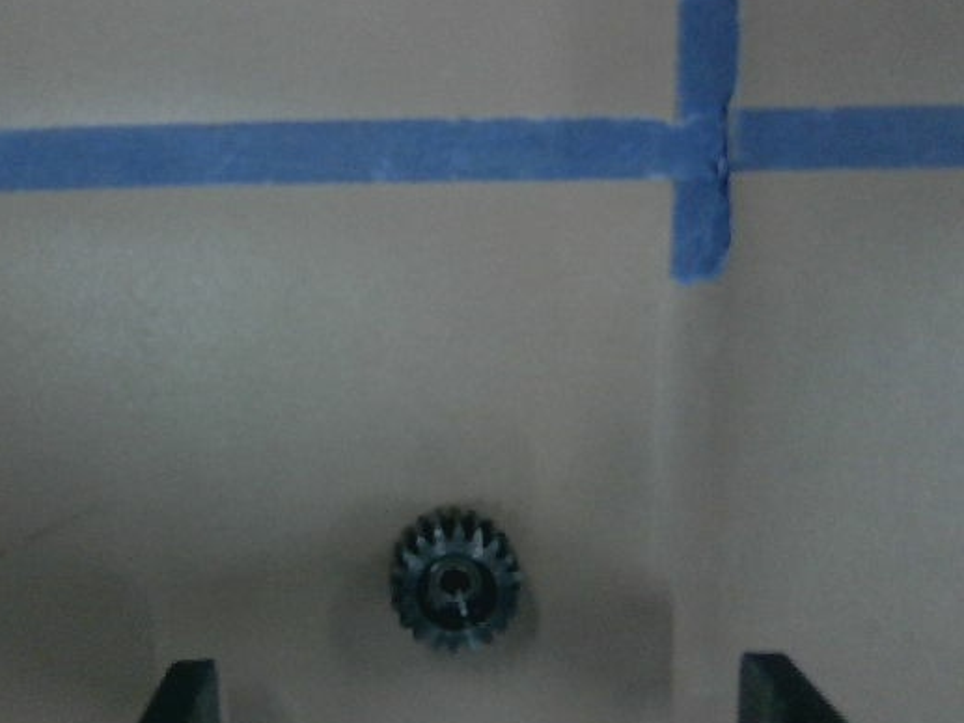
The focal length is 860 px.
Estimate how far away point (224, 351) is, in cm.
14.6
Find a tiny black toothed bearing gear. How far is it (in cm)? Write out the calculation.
Position in the image: (457, 576)
Edge pixels: (442, 647), (467, 512)
Span in pixels = sqrt((467 - 442)^2 + (647 - 512)^2) = 137 px
Real span: about 2.3 cm
Distance from the camera = focal length * real span / span in pixels = 860 * 2.3 / 137 = 14.4 cm
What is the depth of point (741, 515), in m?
0.15
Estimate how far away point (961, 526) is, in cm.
15.1
